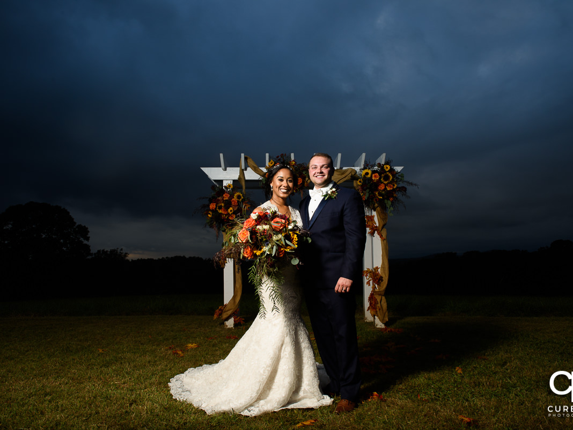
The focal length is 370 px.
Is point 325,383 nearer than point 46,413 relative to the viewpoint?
No

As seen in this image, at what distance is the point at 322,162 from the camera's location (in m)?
3.40

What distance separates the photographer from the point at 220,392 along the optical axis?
10.9ft

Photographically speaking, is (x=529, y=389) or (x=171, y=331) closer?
(x=529, y=389)

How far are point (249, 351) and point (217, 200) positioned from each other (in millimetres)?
3979

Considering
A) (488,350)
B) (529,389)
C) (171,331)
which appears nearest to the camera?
(529,389)

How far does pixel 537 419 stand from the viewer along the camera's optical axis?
2951 mm

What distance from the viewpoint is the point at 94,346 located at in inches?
222

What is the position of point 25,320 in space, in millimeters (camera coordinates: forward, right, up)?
(8368, -5904, -2381)

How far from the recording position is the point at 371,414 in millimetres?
3083

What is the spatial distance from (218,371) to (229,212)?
350cm

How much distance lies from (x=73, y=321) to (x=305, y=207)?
23.0 ft

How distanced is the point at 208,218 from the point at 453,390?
4867 mm

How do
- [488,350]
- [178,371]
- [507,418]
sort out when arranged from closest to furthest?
[507,418], [178,371], [488,350]

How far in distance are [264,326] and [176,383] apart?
124cm

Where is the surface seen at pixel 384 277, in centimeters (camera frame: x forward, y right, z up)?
(699, 187, -119)

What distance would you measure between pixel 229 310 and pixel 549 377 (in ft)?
16.2

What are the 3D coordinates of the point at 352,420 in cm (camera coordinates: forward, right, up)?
(297, 53, -165)

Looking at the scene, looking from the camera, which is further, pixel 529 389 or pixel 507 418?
pixel 529 389

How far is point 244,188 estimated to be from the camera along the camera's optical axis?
7073mm

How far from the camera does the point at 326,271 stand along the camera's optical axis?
332 centimetres

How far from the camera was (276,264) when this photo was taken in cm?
318

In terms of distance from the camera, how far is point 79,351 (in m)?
5.31
